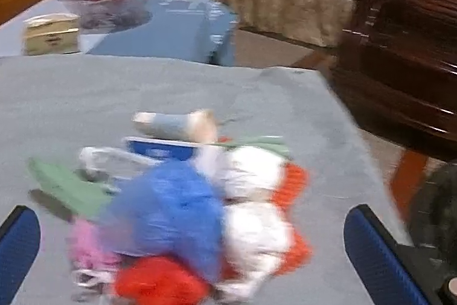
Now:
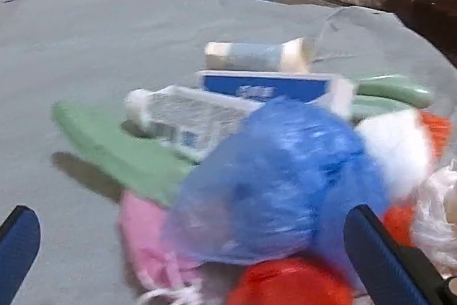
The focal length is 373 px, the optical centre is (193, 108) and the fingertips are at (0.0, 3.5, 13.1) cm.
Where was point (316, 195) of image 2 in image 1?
[175, 220]
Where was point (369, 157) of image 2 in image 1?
[215, 198]
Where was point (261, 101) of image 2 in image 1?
[160, 159]
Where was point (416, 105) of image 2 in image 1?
[287, 159]
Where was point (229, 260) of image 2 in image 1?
[127, 253]
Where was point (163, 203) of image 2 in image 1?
[95, 221]
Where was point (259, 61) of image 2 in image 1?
[171, 127]
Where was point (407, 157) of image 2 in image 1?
[255, 198]
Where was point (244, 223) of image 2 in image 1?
[134, 232]
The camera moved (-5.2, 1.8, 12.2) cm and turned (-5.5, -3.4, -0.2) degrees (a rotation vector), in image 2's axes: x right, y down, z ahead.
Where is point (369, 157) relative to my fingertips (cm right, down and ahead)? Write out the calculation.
Same point in image 1: (215, 198)
Lens distortion: too large to triangulate
Depth ≈ 16.2 cm
Right of the camera ≈ 8.4 cm
Down from the camera ≈ 2.3 cm
Offset = (right, down, depth) − fingertips = (8.4, 2.3, 16.2) − (0.0, 3.5, 13.1) = (8.4, -1.2, 3.1) cm
Between the fingers? no
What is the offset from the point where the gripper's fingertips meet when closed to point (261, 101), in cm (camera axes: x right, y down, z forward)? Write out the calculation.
Same point in image 1: (160, 159)
Lens distortion: small
With the camera's turn undone = (160, 159) rotated by (5.5, 3.4, 0.2) degrees = (182, 123)
Shift in x = 182 − 261 = -79 px
Pixels from centre = 182 − 193 = -11 px
Depth = (focal length × move right − pixels from centre × move ahead) ÷ shift = (373 × (-5.2) − (-11) × 12.2) ÷ (-79) = (-1939.6 − (-134.2)) ÷ (-79) = -1805.4 ÷ (-79) = 22.9 cm
Right of the camera = (x − centre x) × depth ÷ focal length = (261 − 193) × 22.9 ÷ 373 = 4.2 cm
Down from the camera = (y − centre y) × depth ÷ focal length = (101 − 108) × 22.9 ÷ 373 = -0.4 cm
Offset = (right, down, depth) − fingertips = (4.2, -0.4, 22.9) − (0.0, 3.5, 13.1) = (4.2, -3.9, 9.8) cm
Between the fingers? no
